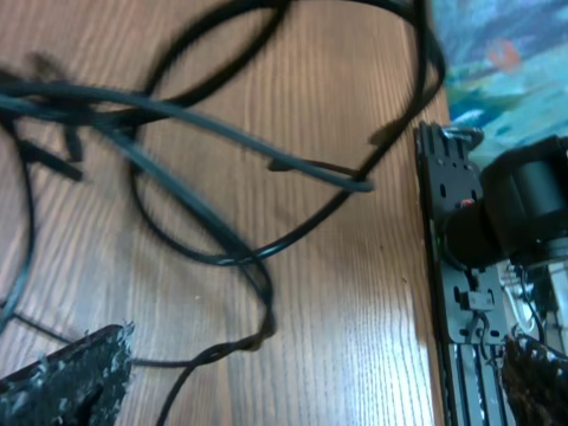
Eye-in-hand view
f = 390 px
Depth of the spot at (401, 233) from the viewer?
~39.8 cm
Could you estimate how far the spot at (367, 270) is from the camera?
~37.3 cm
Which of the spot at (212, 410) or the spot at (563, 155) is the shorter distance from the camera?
The spot at (563, 155)
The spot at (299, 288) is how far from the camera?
~35.0 cm
